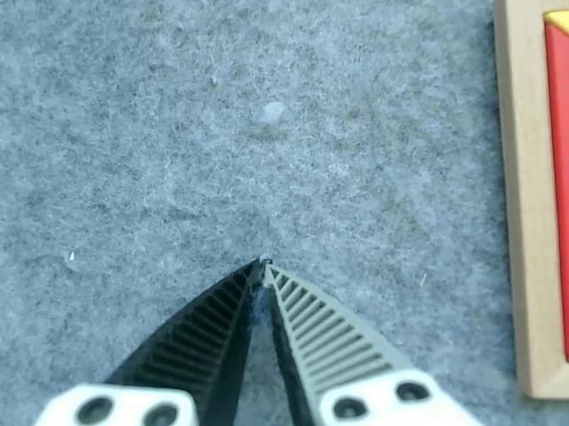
The camera depth at pixel <47, 23> is 5.9 inches.
The camera sees pixel <312, 70> at a depth of 5.3 inches.
From the viewpoint of this photo, pixel <276, 147> is 5.3 inches away.
